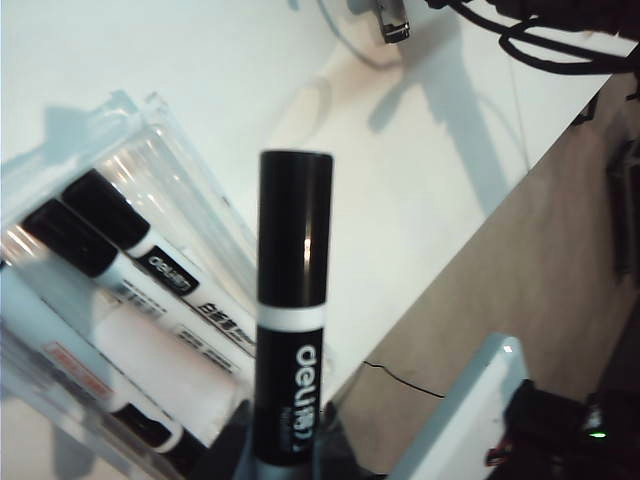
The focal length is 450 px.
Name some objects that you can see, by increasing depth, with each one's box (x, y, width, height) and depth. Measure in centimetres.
- white marker pen: [0, 264, 206, 211], 16.0 cm
- white marker pen: [22, 200, 232, 184], 16.1 cm
- white marker pen: [62, 170, 193, 186], 16.9 cm
- clear plastic box: [1, 92, 255, 387], 20.3 cm
- white marker pen: [2, 227, 236, 218], 21.3 cm

